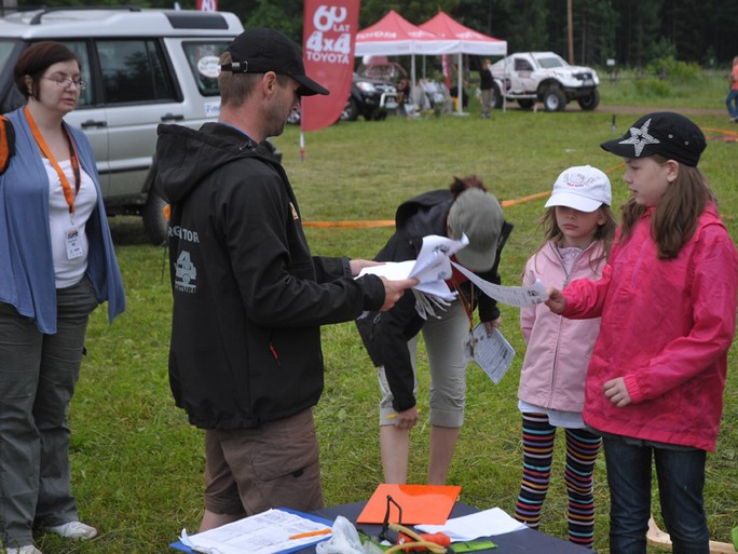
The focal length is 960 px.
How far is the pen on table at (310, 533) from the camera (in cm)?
243.8
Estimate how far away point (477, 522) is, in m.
2.561
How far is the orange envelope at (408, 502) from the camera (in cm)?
264.5
